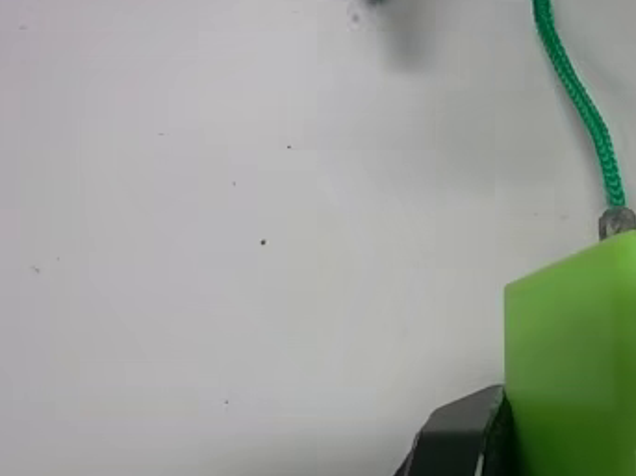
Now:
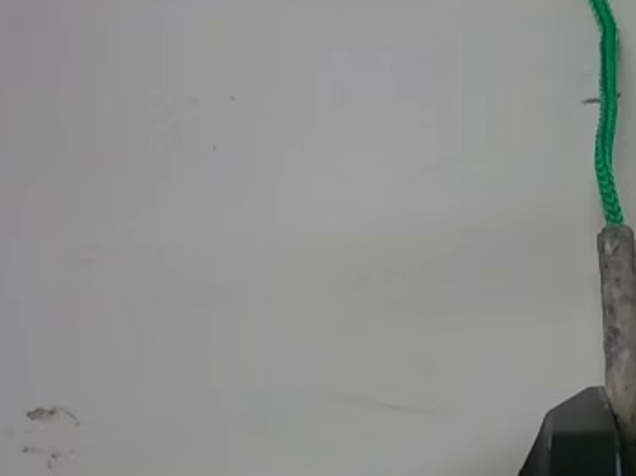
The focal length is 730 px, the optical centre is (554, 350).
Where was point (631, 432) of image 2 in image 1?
on the gripper
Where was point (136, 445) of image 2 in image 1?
out of view
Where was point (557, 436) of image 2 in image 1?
on the gripper
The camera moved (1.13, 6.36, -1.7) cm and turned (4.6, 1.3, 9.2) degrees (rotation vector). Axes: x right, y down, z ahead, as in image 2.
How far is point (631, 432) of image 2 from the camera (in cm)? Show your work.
Same point in image 1: it moves with the camera, so can't triangulate
Estimated depth ≈ 9.5 cm
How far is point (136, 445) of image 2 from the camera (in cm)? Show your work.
Same point in image 1: out of view, so can't triangulate
Estimated depth ≈ 10.5 cm
